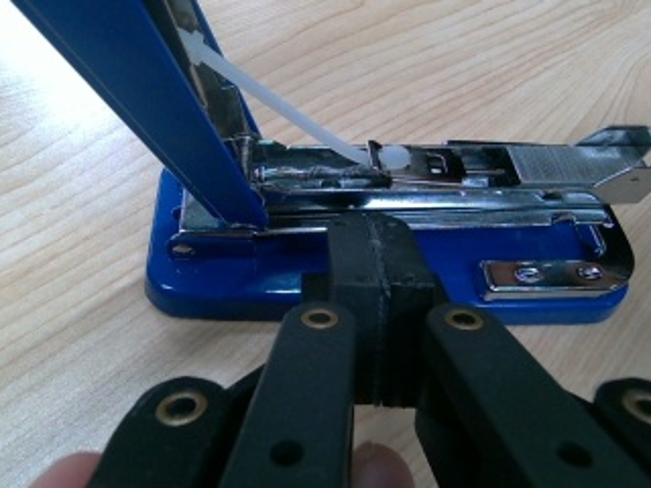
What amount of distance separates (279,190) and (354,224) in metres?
0.03

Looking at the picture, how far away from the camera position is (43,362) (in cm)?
10.2

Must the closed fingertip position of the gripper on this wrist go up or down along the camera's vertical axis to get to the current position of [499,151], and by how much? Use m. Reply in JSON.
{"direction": "up", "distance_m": 0.026}

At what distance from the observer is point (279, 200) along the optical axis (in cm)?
10.5

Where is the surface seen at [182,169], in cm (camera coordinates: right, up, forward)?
(-2.8, 1.4, 8.6)

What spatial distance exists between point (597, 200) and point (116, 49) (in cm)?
11.8

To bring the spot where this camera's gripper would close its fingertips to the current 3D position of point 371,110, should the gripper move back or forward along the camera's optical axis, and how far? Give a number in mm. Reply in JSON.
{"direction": "forward", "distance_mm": 57}

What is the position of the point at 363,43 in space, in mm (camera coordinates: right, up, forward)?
(16, 88, 194)

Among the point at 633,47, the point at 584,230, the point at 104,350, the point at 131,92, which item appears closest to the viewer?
the point at 131,92

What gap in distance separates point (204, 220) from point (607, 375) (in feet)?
0.37

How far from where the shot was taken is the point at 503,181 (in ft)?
0.37

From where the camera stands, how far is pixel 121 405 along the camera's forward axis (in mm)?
99

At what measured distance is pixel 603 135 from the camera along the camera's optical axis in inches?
4.67

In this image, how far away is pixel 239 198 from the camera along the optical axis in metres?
0.10

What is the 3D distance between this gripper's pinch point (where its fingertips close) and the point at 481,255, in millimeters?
36

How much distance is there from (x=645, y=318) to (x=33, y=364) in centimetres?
16.6

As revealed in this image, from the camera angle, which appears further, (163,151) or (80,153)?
(80,153)

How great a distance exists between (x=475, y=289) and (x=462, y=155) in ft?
0.12

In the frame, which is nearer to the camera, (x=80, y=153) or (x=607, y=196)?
(x=607, y=196)

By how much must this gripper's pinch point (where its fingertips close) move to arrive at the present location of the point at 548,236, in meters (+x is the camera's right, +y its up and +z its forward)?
(0.056, 0.004, 0.016)

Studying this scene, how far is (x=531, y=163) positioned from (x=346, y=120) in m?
0.07

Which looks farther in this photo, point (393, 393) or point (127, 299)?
point (127, 299)

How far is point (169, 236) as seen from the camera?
11.2 centimetres

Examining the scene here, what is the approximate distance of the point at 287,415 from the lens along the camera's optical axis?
4.3cm

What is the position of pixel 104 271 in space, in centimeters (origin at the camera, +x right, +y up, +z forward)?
(-5.9, -0.7, 11.7)

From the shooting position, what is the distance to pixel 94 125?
0.479 feet

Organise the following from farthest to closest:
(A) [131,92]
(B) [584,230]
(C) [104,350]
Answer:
(B) [584,230]
(C) [104,350]
(A) [131,92]
